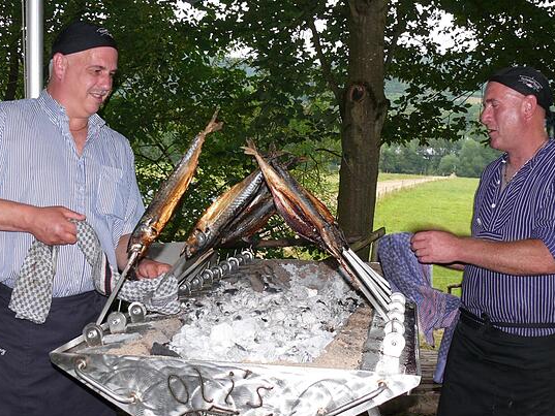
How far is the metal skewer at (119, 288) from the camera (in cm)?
250.8
